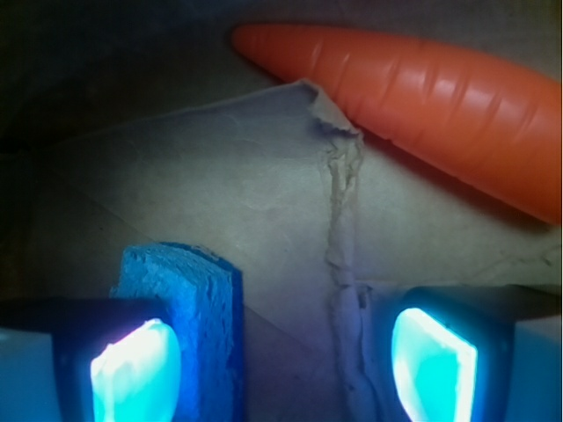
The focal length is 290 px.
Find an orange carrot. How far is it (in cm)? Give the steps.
Location: (422, 91)
Opposite edges: (390, 140), (438, 43)
Apparent size = sqrt((438 - 390)^2 + (140 - 43)^2) = 108 px
True size: about 2.4 cm
Depth = focal length * true size / apparent size = 290 * 2.4 / 108 = 6.4 cm
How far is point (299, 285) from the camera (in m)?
0.08
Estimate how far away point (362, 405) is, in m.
0.08
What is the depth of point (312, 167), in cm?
8.3
